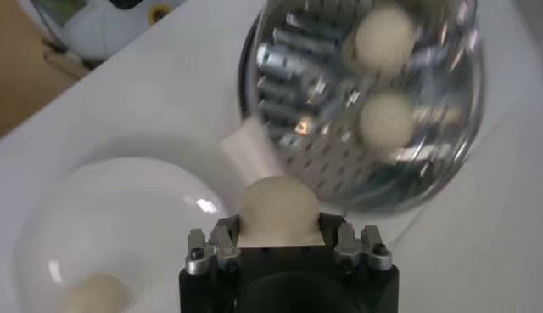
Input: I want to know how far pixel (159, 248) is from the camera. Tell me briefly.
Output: Pixel (159, 248) appears at a camera distance of 17.8 inches.
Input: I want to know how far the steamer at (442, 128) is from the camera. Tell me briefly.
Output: The steamer at (442, 128) appears at a camera distance of 14.6 inches.
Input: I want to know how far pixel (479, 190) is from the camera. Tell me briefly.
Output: Pixel (479, 190) appears at a camera distance of 24.9 inches.
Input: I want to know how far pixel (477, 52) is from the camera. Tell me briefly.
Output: Pixel (477, 52) appears at a camera distance of 13.3 inches.
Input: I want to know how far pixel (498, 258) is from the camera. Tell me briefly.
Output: Pixel (498, 258) appears at a camera distance of 25.7 inches.
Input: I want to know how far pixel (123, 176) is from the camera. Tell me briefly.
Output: Pixel (123, 176) appears at a camera distance of 16.5 inches.
